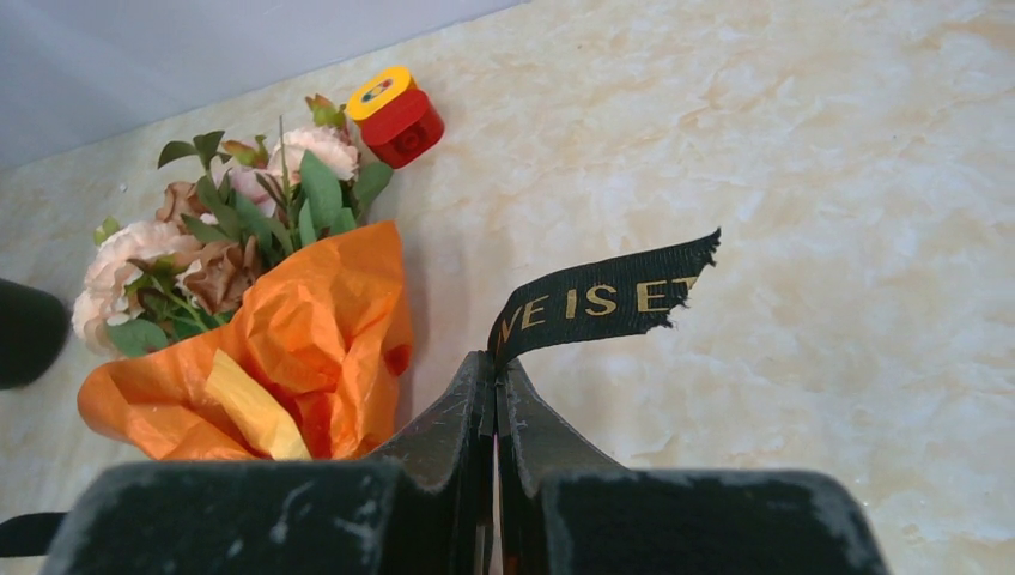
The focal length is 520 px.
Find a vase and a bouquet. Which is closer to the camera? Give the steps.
Vase: pixel (32, 312), depth ≈ 46.6 cm
Bouquet: pixel (269, 358), depth ≈ 27.9 cm
Depths: 27.9 < 46.6
Closer: bouquet
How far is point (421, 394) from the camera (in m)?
0.341
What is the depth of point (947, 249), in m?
0.273
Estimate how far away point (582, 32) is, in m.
0.428
